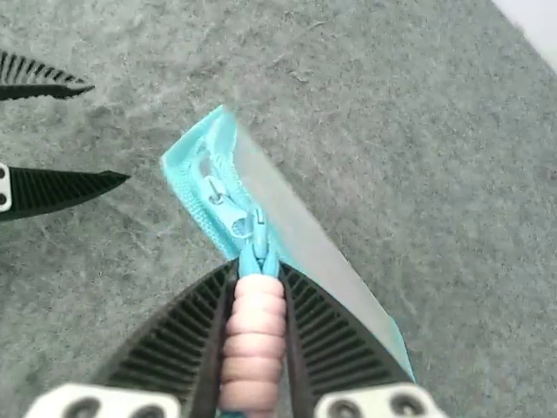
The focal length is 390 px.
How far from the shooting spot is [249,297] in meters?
0.116

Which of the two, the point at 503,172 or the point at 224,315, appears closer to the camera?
the point at 224,315

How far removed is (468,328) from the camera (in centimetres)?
34.4

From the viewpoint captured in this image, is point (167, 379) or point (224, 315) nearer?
point (167, 379)

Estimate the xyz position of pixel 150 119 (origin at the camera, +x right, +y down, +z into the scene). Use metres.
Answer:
(-0.104, -0.068, 0.298)

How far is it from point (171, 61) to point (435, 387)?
34.0cm

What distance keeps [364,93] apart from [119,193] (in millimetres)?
225

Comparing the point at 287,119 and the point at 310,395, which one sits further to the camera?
the point at 287,119

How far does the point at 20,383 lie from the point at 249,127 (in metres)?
0.236

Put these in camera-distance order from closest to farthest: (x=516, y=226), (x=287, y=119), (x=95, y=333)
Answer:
(x=95, y=333) < (x=287, y=119) < (x=516, y=226)

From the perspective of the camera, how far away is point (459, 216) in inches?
14.28

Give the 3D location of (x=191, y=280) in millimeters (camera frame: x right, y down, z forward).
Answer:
(-70, 52, 286)

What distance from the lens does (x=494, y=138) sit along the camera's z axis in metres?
0.391

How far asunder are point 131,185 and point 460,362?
0.304 m

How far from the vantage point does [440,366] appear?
0.330m

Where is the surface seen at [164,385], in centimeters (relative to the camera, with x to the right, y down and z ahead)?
(-2.5, 3.6, 8.1)

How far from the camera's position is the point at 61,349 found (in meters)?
0.256

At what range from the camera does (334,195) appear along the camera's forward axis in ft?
1.084

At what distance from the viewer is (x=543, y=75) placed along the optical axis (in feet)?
1.398

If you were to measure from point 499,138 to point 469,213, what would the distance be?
0.297 ft

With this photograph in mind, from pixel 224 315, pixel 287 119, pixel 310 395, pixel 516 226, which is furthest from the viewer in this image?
pixel 516 226

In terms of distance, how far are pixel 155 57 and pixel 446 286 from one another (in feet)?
1.013

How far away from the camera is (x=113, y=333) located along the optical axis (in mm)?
267
